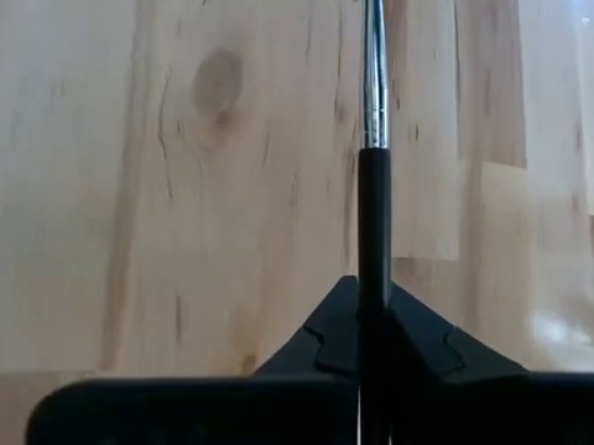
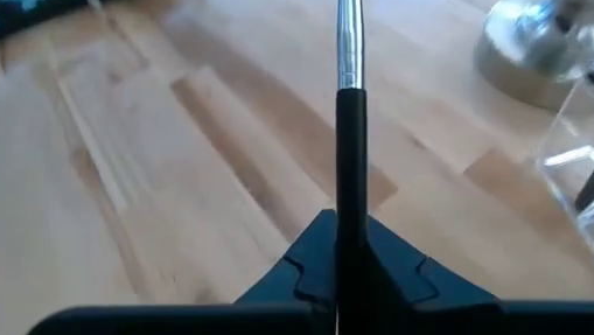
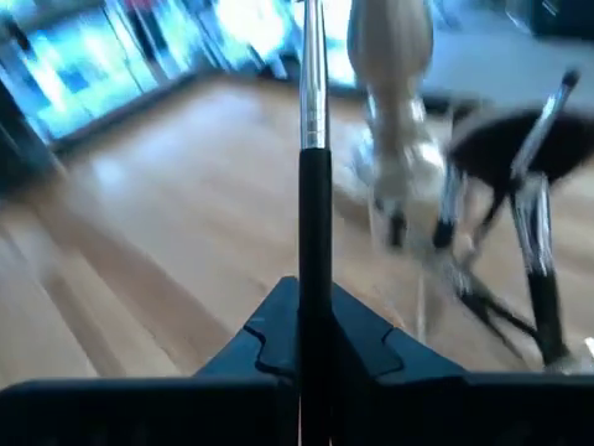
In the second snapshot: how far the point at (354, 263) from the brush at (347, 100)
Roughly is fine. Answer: ~4 cm
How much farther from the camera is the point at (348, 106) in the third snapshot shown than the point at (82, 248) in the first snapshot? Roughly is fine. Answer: 38 cm
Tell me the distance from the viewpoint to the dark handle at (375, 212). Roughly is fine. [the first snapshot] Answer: ~8 cm
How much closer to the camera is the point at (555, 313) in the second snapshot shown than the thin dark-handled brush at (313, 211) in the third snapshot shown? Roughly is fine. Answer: 5 cm
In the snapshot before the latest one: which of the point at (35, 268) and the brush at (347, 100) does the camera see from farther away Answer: the point at (35, 268)
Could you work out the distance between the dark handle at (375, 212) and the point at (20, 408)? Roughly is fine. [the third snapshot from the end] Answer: ~12 cm
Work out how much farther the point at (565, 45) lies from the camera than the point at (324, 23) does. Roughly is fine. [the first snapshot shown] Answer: ~5 cm
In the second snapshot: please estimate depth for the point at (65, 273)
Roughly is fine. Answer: ~26 cm
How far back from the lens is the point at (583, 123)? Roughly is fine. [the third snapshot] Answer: ~18 cm
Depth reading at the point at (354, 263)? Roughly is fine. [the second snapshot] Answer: ~8 cm
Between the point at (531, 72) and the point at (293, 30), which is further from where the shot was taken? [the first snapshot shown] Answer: the point at (531, 72)
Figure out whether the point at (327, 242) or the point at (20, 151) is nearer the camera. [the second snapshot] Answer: the point at (327, 242)
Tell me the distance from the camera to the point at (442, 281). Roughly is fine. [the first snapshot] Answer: ~17 cm
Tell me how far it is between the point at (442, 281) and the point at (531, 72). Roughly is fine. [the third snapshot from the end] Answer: ~13 cm
